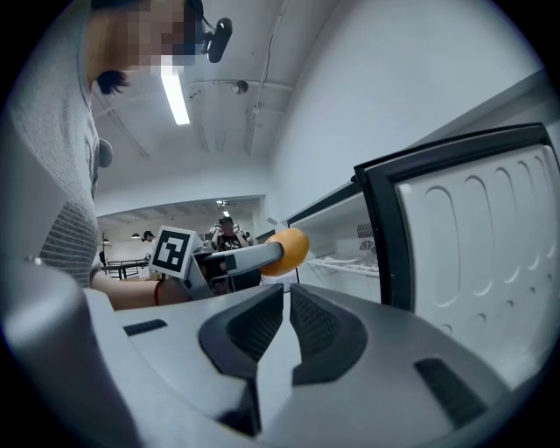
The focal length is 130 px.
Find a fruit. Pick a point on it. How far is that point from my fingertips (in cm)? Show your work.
Where the fingertips would meet: at (273, 283), depth ≈ 10.7 cm
Fruit: at (288, 251), depth ≈ 18.1 cm
Forward = object depth - fingertip depth = 18.1 - 10.7 = 7.4 cm
Right of the fingertips ≈ 1.6 cm
Down from the fingertips ≈ -1.1 cm
Distance = √(forward² + right² + down²) = √(7.4² + 1.6² + (-1.1)²) = 7.7 cm
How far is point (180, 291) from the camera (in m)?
0.142
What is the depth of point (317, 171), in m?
1.218
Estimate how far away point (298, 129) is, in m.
1.393
